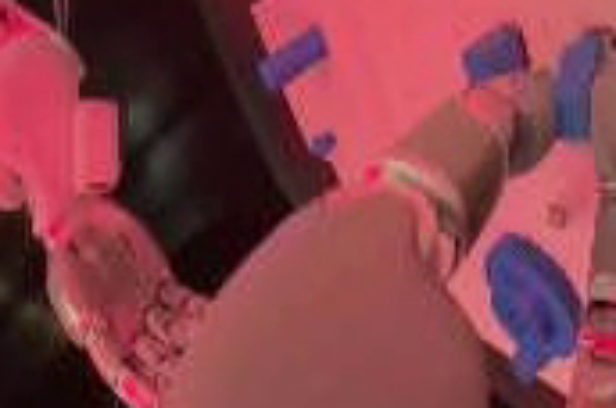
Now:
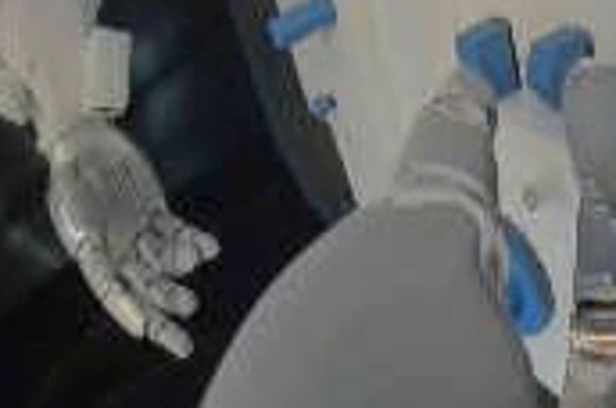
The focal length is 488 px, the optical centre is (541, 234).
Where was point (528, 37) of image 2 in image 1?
[543, 43]
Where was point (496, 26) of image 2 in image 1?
[504, 35]
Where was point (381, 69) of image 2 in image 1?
[381, 99]
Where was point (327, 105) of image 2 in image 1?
[328, 144]
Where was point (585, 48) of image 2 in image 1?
[610, 46]
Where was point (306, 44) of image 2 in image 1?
[299, 84]
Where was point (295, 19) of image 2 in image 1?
[285, 59]
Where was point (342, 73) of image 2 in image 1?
[340, 108]
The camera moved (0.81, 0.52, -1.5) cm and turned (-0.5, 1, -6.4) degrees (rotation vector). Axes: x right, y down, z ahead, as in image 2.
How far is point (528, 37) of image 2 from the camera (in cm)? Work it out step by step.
Same point in image 1: (543, 43)
Lens distortion: too large to triangulate
Estimated depth: about 16.6 cm
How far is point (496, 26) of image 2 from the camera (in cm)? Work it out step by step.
Same point in image 1: (504, 35)
Lens distortion: too large to triangulate
Estimated depth: about 16.7 cm
